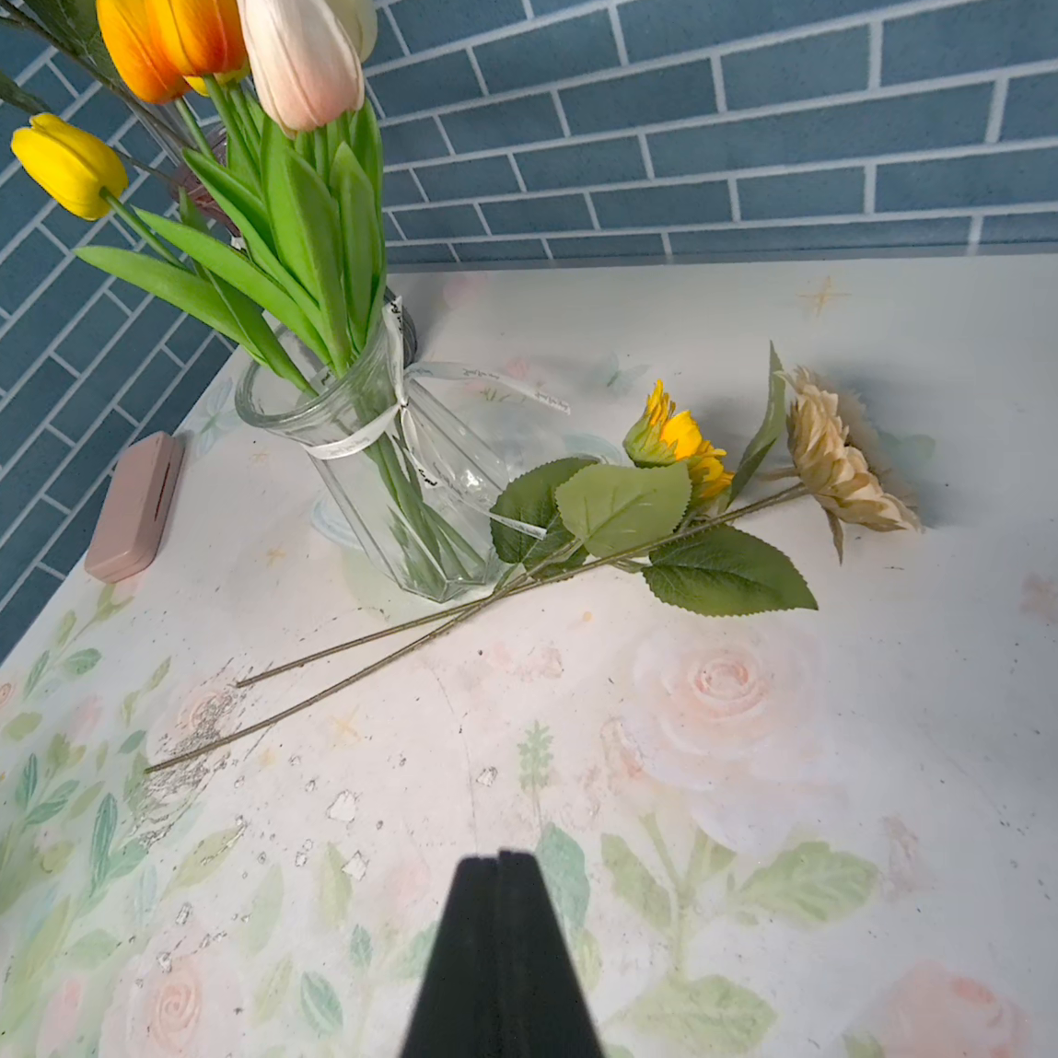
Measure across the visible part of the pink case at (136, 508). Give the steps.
Physical size ~ 15.9 cm
Edge pixels: (113, 581), (162, 432)
Apparent size = sqrt((162 - 113)**2 + (581 - 432)**2) = 157 px
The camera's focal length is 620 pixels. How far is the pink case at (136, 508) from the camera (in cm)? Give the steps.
Distance from the camera = focal length * physical size / apparent size = 620 * 15.9 / 157 = 62.8 cm
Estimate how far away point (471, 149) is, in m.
0.551
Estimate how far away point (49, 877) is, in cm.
47.1
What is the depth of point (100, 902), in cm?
43.8
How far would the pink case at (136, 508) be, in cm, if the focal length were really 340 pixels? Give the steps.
Distance from the camera = focal length * physical size / apparent size = 340 * 15.9 / 157 = 34.4 cm
